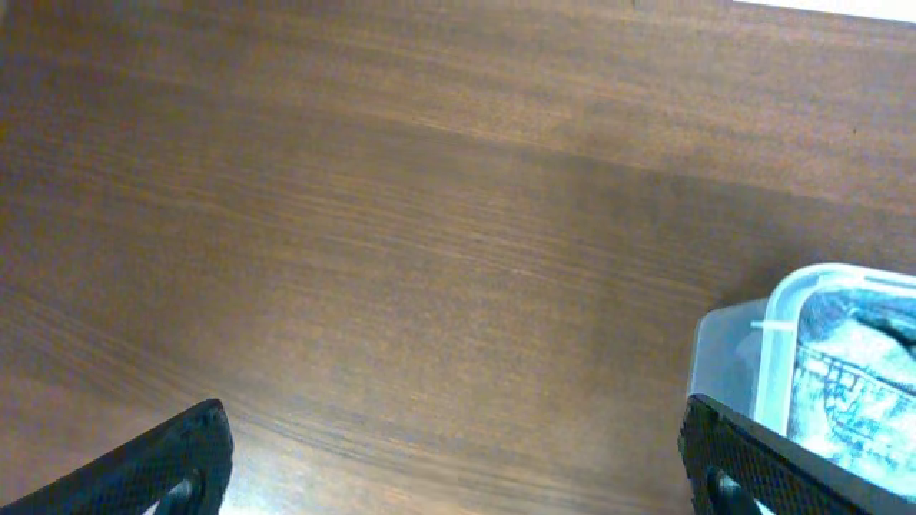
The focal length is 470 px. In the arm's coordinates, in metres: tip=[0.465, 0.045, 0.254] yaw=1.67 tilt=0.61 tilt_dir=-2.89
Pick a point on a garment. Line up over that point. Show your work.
Garment: at (853, 379)
Going straight down, the gripper lands at: (494, 353)
Gap right in the image ≈ 0.171 m
Gap up in the image ≈ -0.004 m
Image right, in the arm's axes = (cos(yaw), sin(yaw)) = (cos(1.67), sin(1.67)) = (-0.099, 0.995)
Image up, in the arm's axes = (-sin(yaw), cos(yaw)) = (-0.995, -0.099)
Move = gap right × image right + gap up × image up = 0.171 × (-0.099, 0.995) + (-0.004) × (-0.995, -0.099) = (-0.013, 0.171) m
Goal = tip + move = (0.465, 0.045) + (-0.013, 0.171) = (0.452, 0.216) m
Distance to move = √((-0.013)² + 0.171²) = 0.171 m
Lined up to begin with (within 0.02 m)? 0.171 ≥ 0.02, so no
